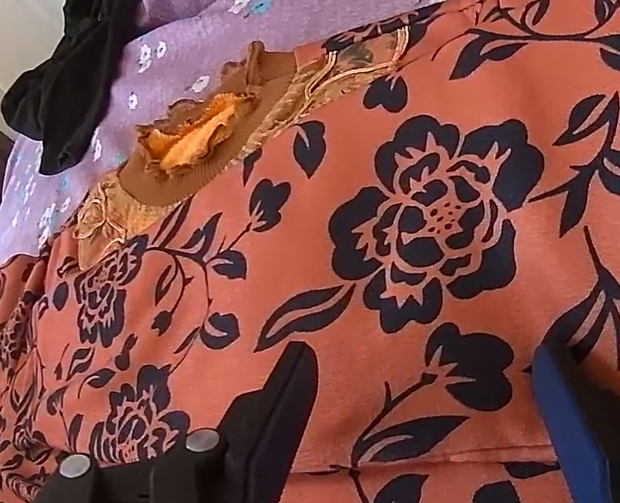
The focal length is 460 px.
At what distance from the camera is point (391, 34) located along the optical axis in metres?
0.208

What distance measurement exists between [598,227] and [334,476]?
10.7 cm

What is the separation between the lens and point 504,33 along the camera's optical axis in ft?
0.487

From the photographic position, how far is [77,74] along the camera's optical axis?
0.483 m

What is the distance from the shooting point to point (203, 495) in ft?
0.234

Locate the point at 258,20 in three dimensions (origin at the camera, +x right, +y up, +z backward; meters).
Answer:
(-0.048, 0.178, -0.330)

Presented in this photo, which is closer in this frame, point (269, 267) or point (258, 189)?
point (269, 267)

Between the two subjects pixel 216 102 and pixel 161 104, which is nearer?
pixel 216 102

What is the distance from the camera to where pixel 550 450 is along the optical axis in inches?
3.75

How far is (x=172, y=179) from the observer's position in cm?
27.5

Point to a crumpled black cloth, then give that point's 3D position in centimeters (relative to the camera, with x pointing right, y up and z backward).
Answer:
(74, 49), at (-30.9, 23.7, -48.4)

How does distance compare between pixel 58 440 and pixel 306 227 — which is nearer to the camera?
pixel 306 227

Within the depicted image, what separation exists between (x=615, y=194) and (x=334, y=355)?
0.301 ft

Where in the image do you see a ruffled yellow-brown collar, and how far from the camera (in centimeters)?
[203,141], 26.7 centimeters

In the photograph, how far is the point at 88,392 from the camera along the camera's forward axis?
0.689 feet

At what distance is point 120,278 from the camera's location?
23.9 centimetres

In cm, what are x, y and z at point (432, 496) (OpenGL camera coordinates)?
(3.0, -6.8, -11.1)

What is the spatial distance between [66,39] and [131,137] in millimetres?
372

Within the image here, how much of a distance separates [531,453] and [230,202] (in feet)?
0.502

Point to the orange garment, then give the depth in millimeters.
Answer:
(451, 223), 132 millimeters
